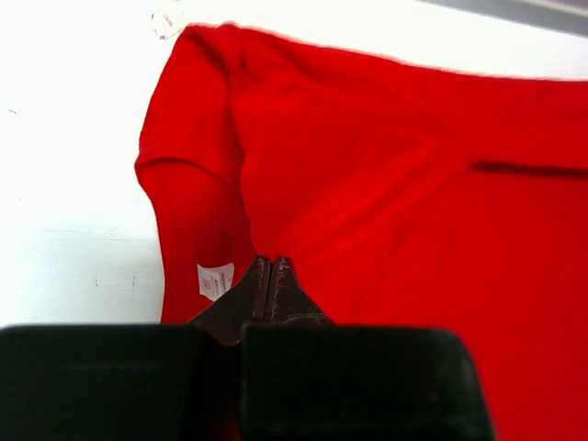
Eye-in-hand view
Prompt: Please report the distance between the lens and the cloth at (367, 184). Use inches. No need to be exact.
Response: 10 in

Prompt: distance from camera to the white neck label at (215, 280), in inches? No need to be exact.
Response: 10 in

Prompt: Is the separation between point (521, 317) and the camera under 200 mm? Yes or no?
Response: No

